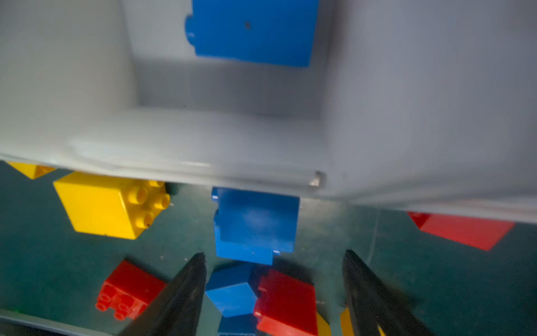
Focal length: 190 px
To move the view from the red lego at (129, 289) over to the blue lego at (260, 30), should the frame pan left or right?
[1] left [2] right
2
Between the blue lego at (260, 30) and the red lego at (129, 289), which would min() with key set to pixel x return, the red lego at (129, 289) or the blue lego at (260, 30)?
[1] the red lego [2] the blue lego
1
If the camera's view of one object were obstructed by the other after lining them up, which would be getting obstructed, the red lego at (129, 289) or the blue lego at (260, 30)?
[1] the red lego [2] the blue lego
1
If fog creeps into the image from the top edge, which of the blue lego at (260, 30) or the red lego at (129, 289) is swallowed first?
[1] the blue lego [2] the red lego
1
